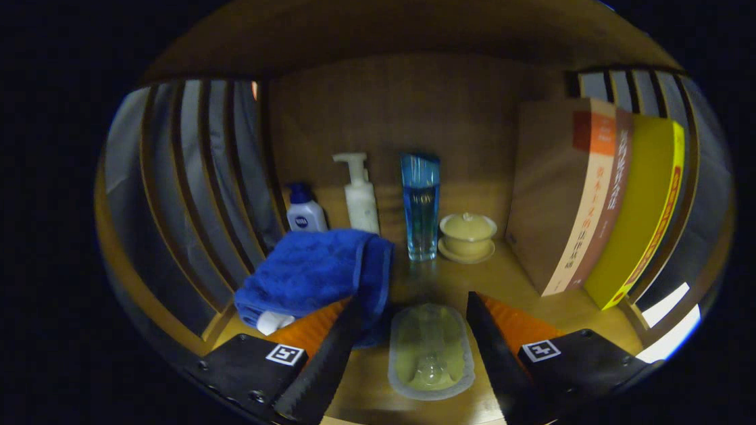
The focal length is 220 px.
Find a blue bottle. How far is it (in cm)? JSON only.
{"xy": [420, 206], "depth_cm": 31.0}
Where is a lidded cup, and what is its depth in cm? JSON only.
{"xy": [468, 235], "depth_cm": 30.7}
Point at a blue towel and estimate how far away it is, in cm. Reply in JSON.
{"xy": [316, 272], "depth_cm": 22.0}
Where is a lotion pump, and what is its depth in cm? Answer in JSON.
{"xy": [359, 194], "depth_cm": 33.5}
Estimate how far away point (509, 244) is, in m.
0.379
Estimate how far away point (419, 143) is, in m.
0.335
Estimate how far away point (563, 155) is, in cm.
19.4
